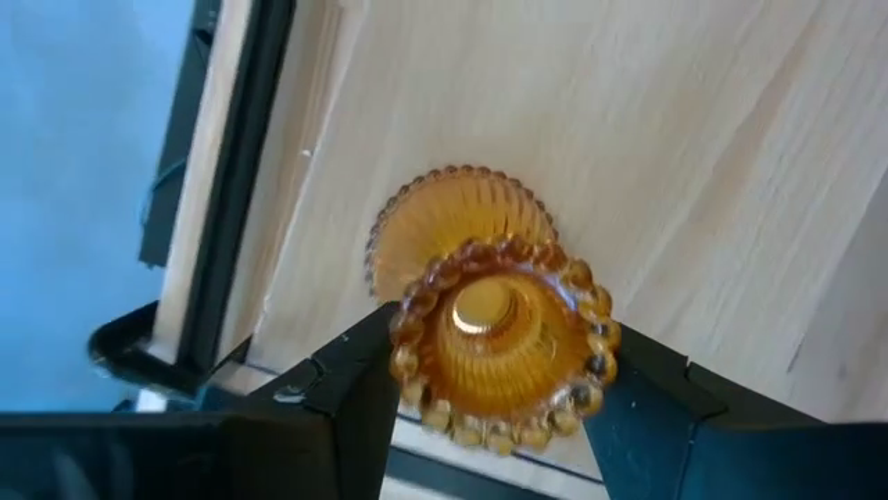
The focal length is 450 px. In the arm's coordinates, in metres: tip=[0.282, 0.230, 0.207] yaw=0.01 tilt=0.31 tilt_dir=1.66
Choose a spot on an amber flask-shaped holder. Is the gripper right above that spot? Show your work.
Amber flask-shaped holder: pixel (496, 346)
Where the gripper would land: (488, 331)
Gap right in the picture ~ 0.000 m
Gap up in the picture ~ 0.002 m
Picture right, in the arm's axes = (cos(yaw), sin(yaw)) = (cos(0.01), sin(0.01)) = (1.000, 0.010)
Picture up, in the arm's axes = (-sin(yaw), cos(yaw)) = (-0.010, 1.000)
Move = gap right * picture right + gap up * picture up = 0.000 * (1.000, 0.010) + 0.002 * (-0.010, 1.000) = (0.000, 0.002) m
Target = tip + move = (0.282, 0.230) + (0.000, 0.002) = (0.282, 0.232) m
Length of the move = sqrt(0.000**2 + 0.002**2) = 0.002 m
Lined up (within 0.02 m)? 0.002 < 0.02, so yes
